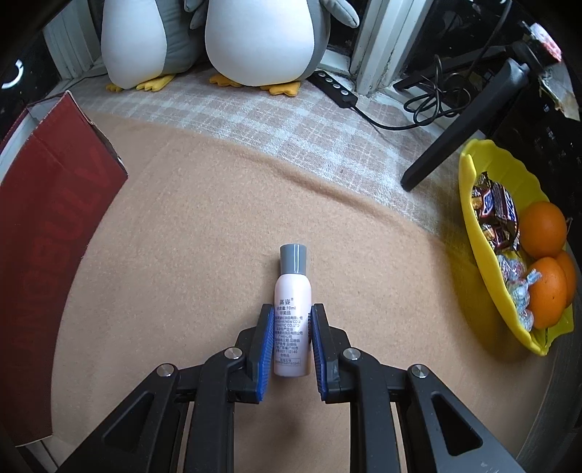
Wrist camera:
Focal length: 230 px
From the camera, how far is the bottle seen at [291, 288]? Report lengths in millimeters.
Seen from the camera, the bottle seen at [291, 288] lies at a depth of 115mm.
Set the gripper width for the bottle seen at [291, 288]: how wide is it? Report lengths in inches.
Width-wise, the bottle seen at [291, 288] comes in at 0.7in.
